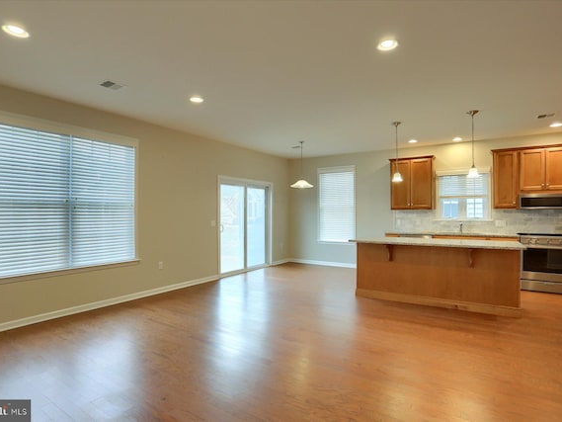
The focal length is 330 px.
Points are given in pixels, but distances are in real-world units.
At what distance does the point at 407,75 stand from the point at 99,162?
13.2 feet

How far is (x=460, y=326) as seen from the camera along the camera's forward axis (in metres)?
3.74

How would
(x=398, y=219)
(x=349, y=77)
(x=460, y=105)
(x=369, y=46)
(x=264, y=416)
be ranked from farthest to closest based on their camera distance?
(x=398, y=219) > (x=460, y=105) > (x=349, y=77) > (x=369, y=46) > (x=264, y=416)

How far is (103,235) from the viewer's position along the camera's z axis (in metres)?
4.56

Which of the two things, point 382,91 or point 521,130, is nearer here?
point 382,91

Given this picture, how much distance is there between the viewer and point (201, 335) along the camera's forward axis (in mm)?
3437

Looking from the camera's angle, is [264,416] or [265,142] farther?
[265,142]

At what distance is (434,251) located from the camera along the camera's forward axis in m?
4.64

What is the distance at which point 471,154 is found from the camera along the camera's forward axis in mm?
6354

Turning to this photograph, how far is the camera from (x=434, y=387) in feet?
7.96

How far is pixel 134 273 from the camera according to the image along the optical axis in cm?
493

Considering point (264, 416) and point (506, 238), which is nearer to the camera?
point (264, 416)

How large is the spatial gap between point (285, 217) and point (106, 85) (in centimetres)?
546

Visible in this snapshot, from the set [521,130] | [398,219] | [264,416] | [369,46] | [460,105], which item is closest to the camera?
[264,416]

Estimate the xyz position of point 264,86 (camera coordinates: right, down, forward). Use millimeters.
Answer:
(-187, -1375, 3632)

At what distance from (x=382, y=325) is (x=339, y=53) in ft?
9.53

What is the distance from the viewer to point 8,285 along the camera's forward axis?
11.9 ft

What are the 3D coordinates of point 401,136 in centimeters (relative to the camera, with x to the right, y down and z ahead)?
(220, -135, 603)

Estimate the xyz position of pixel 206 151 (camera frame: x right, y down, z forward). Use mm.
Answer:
(-1397, -1114, 6177)

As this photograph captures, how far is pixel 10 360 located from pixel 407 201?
6.43 meters

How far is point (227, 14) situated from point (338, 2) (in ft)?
2.52

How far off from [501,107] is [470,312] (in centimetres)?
271

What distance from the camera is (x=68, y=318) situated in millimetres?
3976
